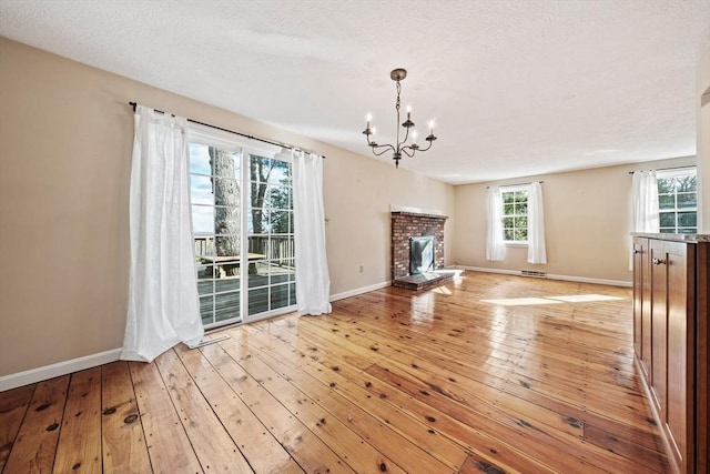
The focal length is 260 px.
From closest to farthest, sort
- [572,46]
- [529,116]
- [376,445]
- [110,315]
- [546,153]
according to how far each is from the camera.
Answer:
[376,445]
[572,46]
[110,315]
[529,116]
[546,153]

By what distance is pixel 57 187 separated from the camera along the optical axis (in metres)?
1.93

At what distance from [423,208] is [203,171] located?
15.1ft

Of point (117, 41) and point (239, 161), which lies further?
point (239, 161)

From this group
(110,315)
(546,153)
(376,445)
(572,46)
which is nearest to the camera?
(376,445)

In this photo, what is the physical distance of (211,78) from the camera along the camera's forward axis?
7.32 feet

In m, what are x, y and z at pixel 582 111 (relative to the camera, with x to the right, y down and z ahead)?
(2.49, -1.37, 2.79)

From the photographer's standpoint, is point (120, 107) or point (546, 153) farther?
point (546, 153)

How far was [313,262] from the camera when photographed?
3.45m

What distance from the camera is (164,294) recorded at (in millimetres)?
2312

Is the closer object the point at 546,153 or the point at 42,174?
the point at 42,174

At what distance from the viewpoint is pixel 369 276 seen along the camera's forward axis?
181 inches

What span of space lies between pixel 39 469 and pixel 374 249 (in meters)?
4.01

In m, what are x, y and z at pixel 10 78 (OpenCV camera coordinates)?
(-2.40, -1.11, 1.78)

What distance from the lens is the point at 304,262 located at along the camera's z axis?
3363mm

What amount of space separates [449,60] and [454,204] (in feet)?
18.9

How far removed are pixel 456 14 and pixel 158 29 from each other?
1.92m

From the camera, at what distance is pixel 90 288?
81.2 inches

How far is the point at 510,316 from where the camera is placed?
324 cm

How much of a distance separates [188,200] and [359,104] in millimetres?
1961

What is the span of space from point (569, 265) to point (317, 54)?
251 inches

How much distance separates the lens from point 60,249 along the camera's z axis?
195 centimetres

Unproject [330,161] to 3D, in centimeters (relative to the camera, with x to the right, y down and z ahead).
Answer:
(-38, -115, 391)
